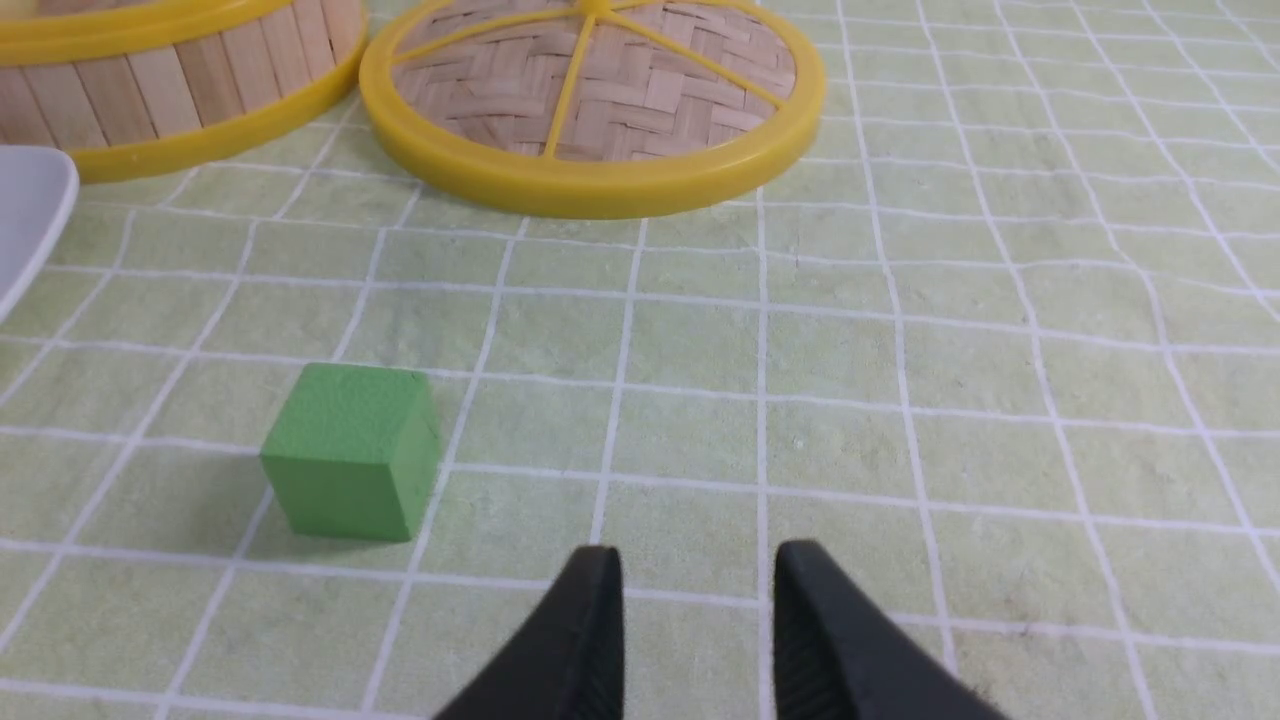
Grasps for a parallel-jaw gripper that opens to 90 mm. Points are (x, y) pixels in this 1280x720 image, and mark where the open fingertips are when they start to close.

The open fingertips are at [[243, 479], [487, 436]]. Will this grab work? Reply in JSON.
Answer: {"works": true}

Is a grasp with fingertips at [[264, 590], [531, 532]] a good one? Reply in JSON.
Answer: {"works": false, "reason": "slips"}

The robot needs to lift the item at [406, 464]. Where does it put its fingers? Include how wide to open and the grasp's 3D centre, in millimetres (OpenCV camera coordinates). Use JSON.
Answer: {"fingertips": [[249, 485], [480, 466]], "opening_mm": 66, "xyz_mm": [-86, 29, 269]}

